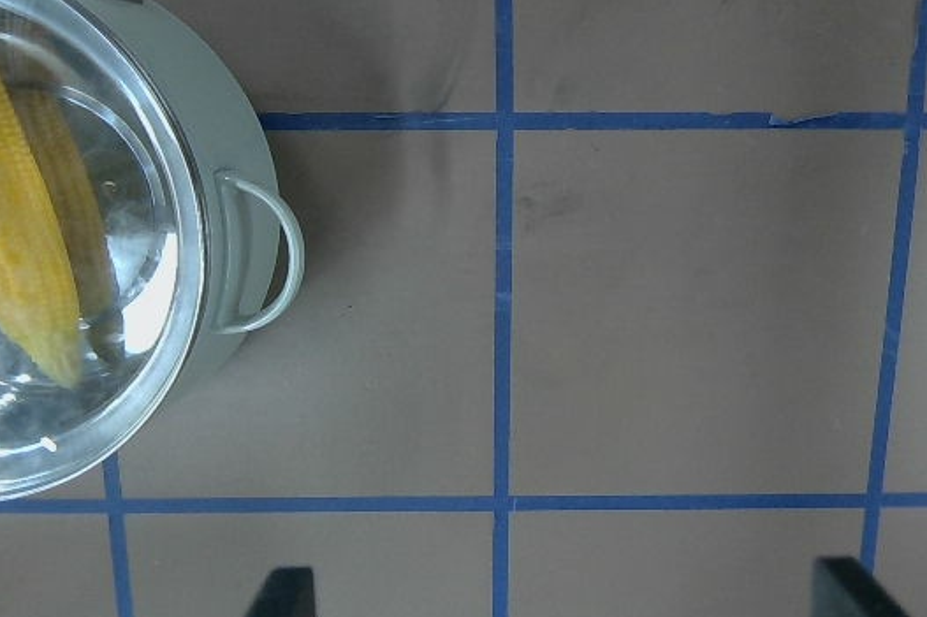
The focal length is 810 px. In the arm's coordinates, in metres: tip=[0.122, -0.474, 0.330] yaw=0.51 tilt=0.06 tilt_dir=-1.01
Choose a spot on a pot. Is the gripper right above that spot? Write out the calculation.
Pot: pixel (229, 155)
Spot straight below the gripper: (516, 291)
Offset right in the picture ≈ -0.134 m
Offset up in the picture ≈ 0.083 m
Picture right, in the arm's axes = (cos(yaw), sin(yaw)) = (cos(0.51), sin(0.51)) = (0.873, 0.488)
Picture up, in the arm's axes = (-sin(yaw), cos(yaw)) = (-0.488, 0.873)
Move = offset right × picture right + offset up × picture up = -0.134 × (0.873, 0.488) + 0.083 × (-0.488, 0.873) = (-0.157, 0.007) m
Goal = tip + move = (0.122, -0.474) + (-0.157, 0.007) = (-0.035, -0.467) m
Length of the move = √((-0.157)² + 0.007²) = 0.157 m
Lined up (within 0.02 m)? 0.157 ≥ 0.02, so no
